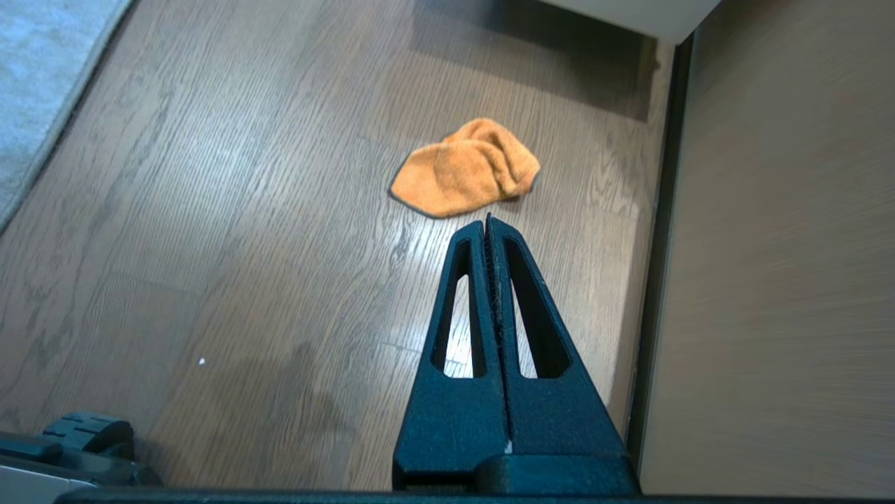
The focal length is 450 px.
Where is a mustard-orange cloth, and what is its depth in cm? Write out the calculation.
Pixel: (473, 170)
Edges: (390, 192), (526, 148)
Span in the image = sqrt((526 - 390)^2 + (192 - 148)^2) = 143 px
Actual span: about 22.1 cm
Depth = focal length * actual span / span in the image = 450 * 22.1 / 143 = 69.5 cm
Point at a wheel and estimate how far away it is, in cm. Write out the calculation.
Pixel: (91, 432)
Edges: (49, 425), (133, 440)
Span in the image = sqrt((133 - 49)^2 + (440 - 425)^2) = 85 px
Actual span: about 8.9 cm
Depth = focal length * actual span / span in the image = 450 * 8.9 / 85 = 47.1 cm
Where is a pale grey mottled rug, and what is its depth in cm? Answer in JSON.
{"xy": [54, 30], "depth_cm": 67.2}
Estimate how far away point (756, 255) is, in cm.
49.8
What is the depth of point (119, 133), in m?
0.656
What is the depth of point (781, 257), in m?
0.462
